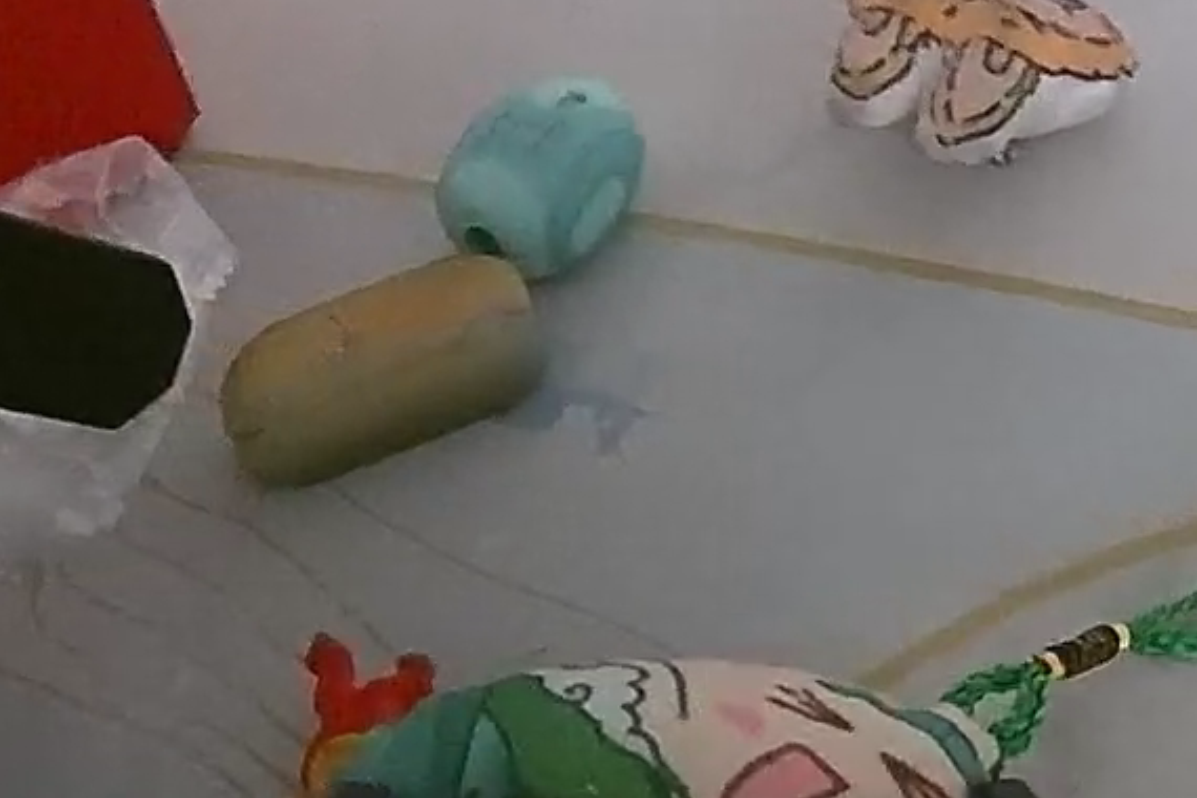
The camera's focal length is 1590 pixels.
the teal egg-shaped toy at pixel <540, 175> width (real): 3.0cm
